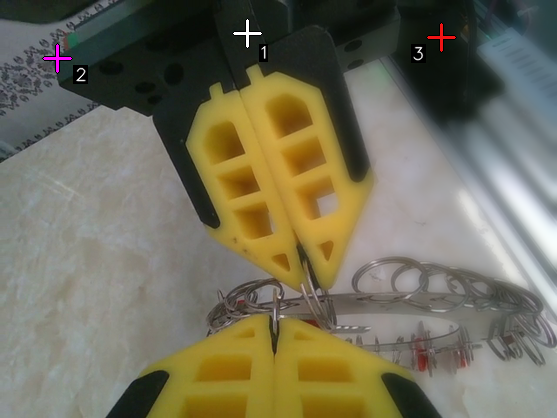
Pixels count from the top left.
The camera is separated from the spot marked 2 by 97 mm.
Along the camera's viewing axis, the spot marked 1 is 83 mm out.
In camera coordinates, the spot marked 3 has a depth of 343 mm.
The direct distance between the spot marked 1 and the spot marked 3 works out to 342 mm.
